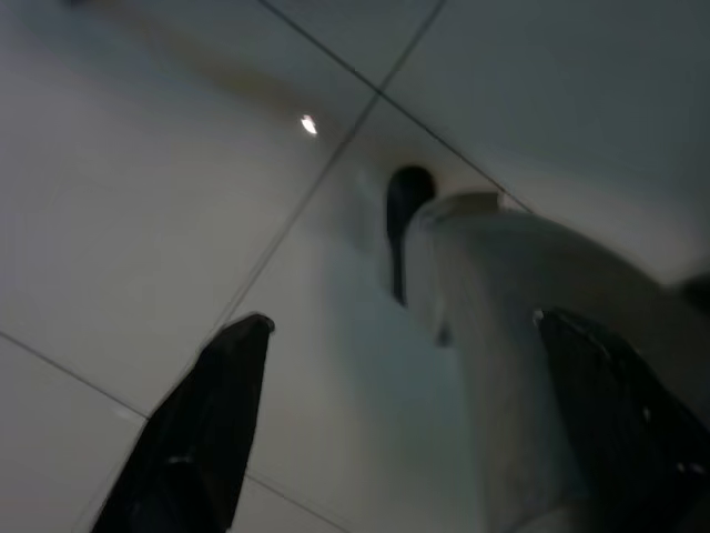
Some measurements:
Tell me the distance between pixel 237,368 and pixel 308,41. Report lengths in inches. Just the number.
20.6
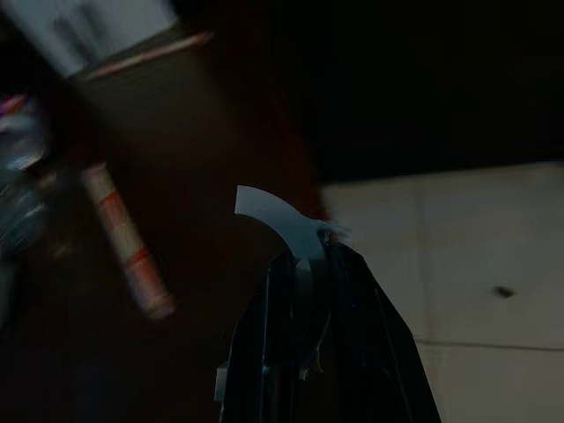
Tell me the distance between the thin pale paper scrap at 278,218 and pixel 305,270. Report lengths in inches. Just the number.
0.7
